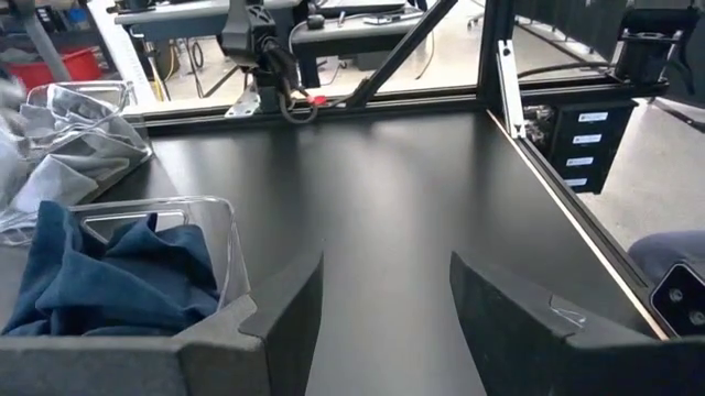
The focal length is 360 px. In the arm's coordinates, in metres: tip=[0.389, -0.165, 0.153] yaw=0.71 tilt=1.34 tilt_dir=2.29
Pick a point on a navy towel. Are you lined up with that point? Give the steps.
Navy towel: pixel (110, 274)
Spot straight below the gripper: below the picture
Gap right in the picture ≈ -0.139 m
Gap up in the picture ≈ 0.051 m
Picture right, in the arm's axes = (cos(yaw), sin(yaw)) = (cos(0.71), sin(0.71)) = (0.758, 0.652)
Picture up, in the arm's axes = (-sin(yaw), cos(yaw)) = (-0.652, 0.758)
Move = gap right * picture right + gap up * picture up = -0.139 * (0.758, 0.652) + 0.051 * (-0.652, 0.758) = (-0.139, -0.052) m
New position = tip + move = (0.389, -0.165) + (-0.139, -0.052) = (0.250, -0.217) m
Distance to move = sqrt((-0.139)^2 + (-0.052)^2) = 0.148 m
Lined up (within 0.02 m)? 0.148 >= 0.02, so no
